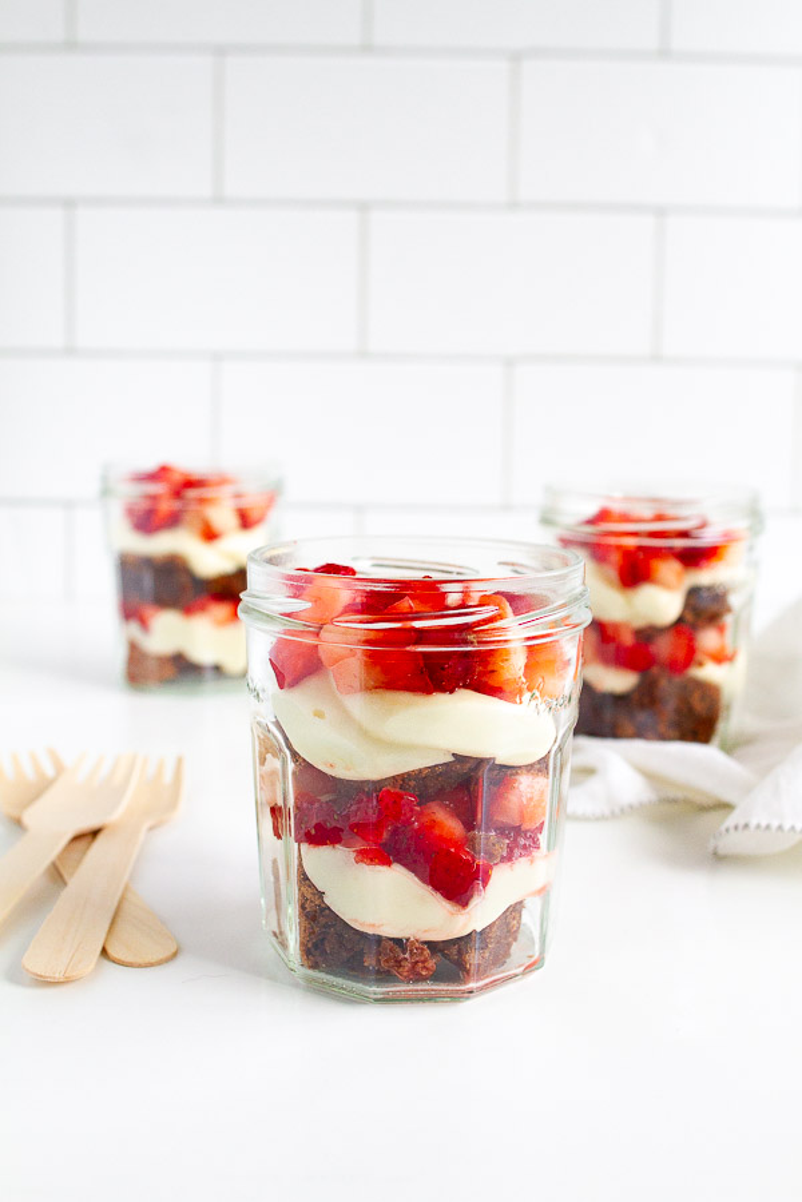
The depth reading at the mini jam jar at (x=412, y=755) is 39.3 centimeters.
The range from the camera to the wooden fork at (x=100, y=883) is 45.0 centimeters.
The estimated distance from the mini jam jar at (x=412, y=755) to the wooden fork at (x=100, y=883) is 10.4 centimeters.
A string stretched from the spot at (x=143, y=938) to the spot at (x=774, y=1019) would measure 14.9 centimeters.
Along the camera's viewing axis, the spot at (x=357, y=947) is 40.6 centimeters out.
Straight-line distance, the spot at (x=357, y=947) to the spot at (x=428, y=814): 3.7 centimeters.
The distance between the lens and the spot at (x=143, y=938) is 42.8 centimeters.
